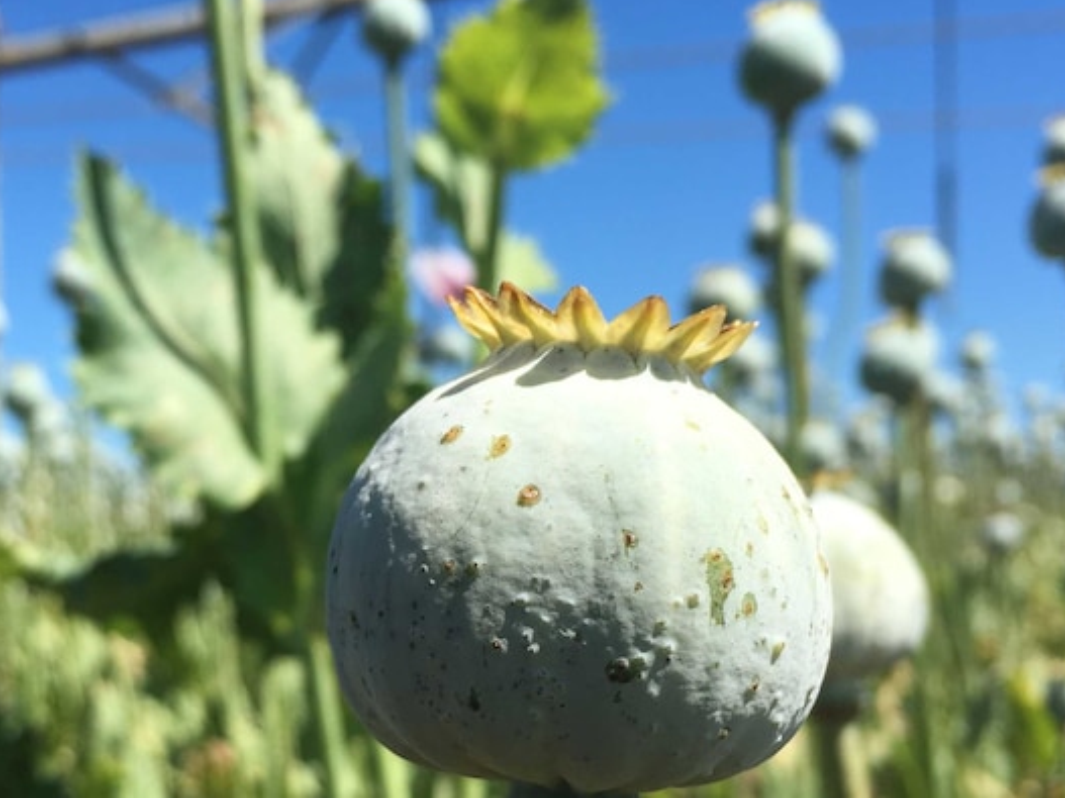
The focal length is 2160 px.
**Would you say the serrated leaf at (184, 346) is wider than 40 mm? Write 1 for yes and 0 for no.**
1

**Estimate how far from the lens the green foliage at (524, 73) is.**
The camera is 628 mm from the green foliage at (524, 73).

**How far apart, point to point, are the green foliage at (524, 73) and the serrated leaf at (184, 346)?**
Approximately 128 mm.

